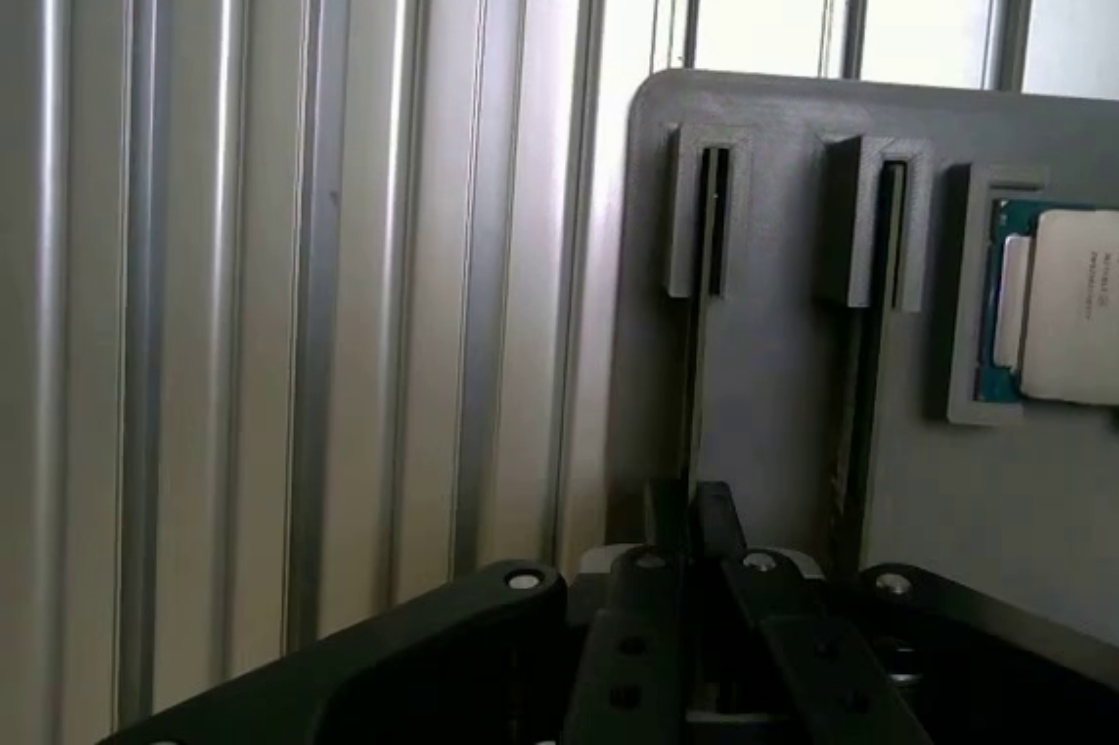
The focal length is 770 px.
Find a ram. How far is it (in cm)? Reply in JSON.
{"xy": [689, 395], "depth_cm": 17.0}
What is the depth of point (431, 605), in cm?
9.5
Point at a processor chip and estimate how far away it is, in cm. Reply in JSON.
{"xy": [1106, 302], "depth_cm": 16.5}
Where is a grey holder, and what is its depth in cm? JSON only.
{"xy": [1037, 532], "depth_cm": 18.2}
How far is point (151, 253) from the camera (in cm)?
18.0
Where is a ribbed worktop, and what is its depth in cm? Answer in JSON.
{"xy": [296, 298], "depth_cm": 18.0}
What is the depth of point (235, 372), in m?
0.18
